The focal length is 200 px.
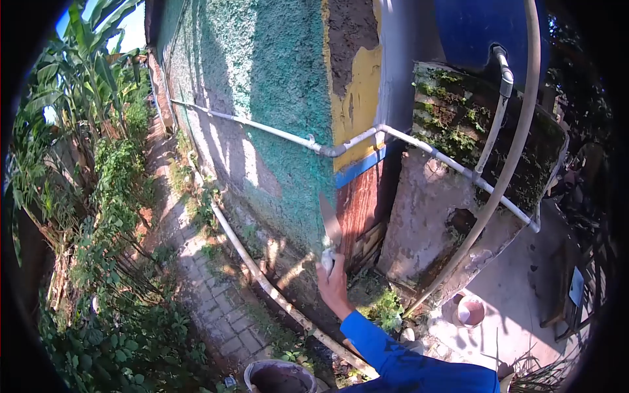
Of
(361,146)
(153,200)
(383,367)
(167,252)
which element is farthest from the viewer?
(153,200)

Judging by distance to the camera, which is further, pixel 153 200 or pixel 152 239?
pixel 153 200

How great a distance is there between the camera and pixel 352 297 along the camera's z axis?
109.0 centimetres

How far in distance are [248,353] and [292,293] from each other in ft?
2.21

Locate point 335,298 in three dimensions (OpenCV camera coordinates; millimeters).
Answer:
(51, 238, 439)

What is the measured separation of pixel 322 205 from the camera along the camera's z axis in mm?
492

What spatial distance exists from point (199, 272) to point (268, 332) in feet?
3.10

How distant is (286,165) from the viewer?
88.2 cm

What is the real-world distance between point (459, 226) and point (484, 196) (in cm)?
20.7

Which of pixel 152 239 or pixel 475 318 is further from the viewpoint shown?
pixel 152 239

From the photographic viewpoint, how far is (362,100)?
588 mm

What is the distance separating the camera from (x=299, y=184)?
0.89 meters

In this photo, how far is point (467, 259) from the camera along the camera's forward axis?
0.69m

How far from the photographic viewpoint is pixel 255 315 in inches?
52.87

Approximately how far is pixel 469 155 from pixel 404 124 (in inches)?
18.06

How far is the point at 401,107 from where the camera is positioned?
0.82 meters

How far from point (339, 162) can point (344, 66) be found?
0.31 meters

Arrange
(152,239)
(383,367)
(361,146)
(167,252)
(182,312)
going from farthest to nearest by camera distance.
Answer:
(152,239)
(167,252)
(182,312)
(361,146)
(383,367)

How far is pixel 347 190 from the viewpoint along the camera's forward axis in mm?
774

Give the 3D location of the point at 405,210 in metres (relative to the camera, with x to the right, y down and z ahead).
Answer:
(0.419, 0.054, 0.855)

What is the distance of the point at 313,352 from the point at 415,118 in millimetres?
1528

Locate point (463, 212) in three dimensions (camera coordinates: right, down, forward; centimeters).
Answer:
(58.1, 5.4, 62.8)

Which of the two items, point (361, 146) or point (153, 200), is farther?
point (153, 200)
